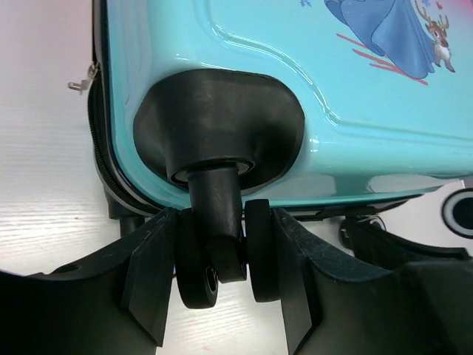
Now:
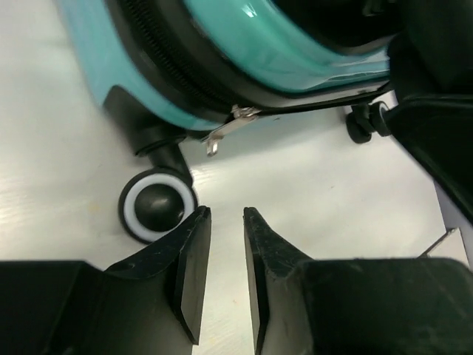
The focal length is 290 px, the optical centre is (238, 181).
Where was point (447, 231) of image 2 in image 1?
out of view
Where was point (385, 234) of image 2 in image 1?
hidden
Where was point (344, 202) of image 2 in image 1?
hidden
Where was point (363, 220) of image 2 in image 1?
hidden
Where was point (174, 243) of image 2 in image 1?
on the gripper
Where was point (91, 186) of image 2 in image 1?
hidden
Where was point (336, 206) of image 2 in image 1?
hidden
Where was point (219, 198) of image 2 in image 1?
hidden
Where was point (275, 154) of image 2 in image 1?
hidden
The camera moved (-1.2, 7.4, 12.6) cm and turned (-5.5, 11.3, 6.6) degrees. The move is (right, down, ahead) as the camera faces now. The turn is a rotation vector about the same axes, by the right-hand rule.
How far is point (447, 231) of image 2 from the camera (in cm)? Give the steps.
In image 1: out of view, so can't triangulate
Depth ≈ 63.7 cm
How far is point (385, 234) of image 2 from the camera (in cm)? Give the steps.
In image 1: hidden, so can't triangulate
Depth ≈ 46.8 cm
